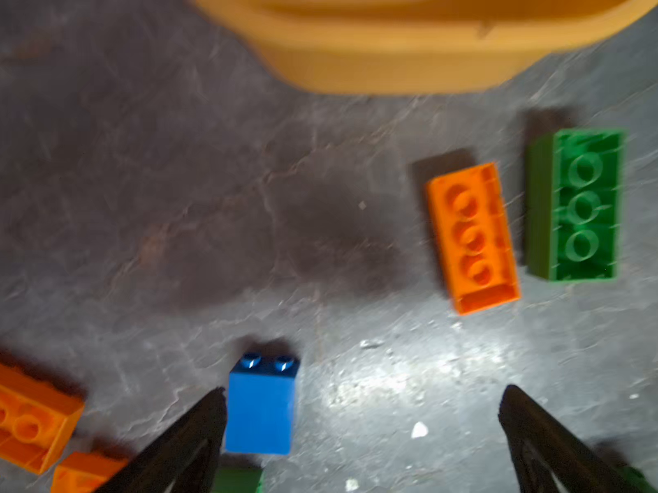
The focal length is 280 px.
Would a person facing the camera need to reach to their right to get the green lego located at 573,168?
no
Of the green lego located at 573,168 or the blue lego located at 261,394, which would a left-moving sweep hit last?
the blue lego
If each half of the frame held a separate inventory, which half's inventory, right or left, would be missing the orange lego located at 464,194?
left
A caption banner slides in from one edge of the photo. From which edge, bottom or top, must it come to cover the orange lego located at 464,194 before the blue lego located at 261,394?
top
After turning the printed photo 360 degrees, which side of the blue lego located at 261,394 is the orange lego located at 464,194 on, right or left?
right
